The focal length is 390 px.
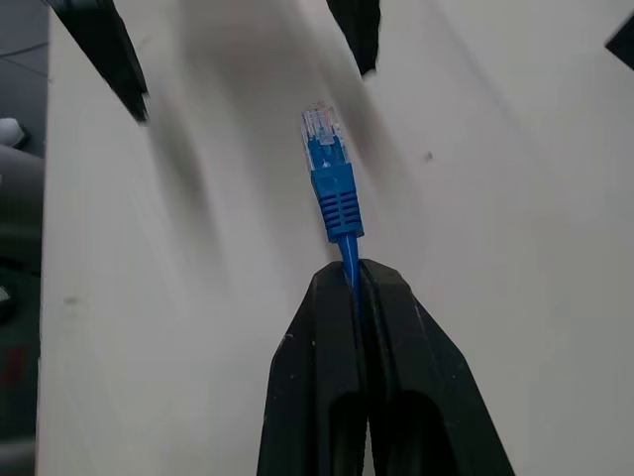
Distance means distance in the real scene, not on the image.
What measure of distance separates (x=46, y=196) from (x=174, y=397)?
101 millimetres

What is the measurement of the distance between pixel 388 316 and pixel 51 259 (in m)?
0.141

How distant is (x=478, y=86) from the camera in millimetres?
197

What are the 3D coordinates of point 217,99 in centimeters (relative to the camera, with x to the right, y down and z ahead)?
(-4.4, -6.6, 18.4)

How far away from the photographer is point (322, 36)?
0.203 metres

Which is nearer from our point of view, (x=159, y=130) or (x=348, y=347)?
(x=348, y=347)

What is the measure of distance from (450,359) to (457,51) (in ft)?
0.633

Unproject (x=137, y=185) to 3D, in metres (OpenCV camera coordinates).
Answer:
(-0.073, -0.023, 0.164)

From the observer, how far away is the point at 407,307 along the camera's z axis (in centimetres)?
7.2

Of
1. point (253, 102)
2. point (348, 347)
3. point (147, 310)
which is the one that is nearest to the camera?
point (348, 347)

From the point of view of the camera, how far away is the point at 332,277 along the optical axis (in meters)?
0.087

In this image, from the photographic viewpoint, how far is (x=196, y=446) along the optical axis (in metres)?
0.125

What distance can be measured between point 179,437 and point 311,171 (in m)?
0.096

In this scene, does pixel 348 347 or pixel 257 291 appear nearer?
pixel 348 347

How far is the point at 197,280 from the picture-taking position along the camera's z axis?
14.8cm

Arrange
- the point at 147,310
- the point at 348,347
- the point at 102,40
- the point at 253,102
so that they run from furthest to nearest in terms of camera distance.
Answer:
the point at 253,102, the point at 147,310, the point at 102,40, the point at 348,347

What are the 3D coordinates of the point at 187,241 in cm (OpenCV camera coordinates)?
(-4.9, 0.1, 15.5)

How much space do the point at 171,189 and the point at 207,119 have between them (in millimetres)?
39

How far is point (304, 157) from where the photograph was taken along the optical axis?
0.173 metres

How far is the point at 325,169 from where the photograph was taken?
0.355ft

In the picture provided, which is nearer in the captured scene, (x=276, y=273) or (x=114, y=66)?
(x=114, y=66)

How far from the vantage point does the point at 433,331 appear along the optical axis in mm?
70

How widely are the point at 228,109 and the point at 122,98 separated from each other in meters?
0.066
